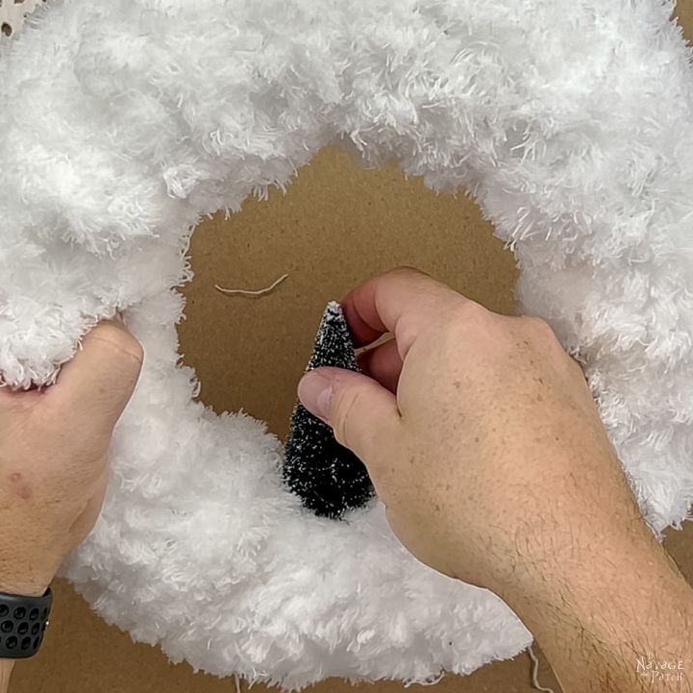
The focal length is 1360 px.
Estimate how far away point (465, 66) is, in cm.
47.7
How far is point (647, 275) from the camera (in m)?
0.502
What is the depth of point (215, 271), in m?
0.711
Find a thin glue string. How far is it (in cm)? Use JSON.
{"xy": [252, 291], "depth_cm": 71.1}
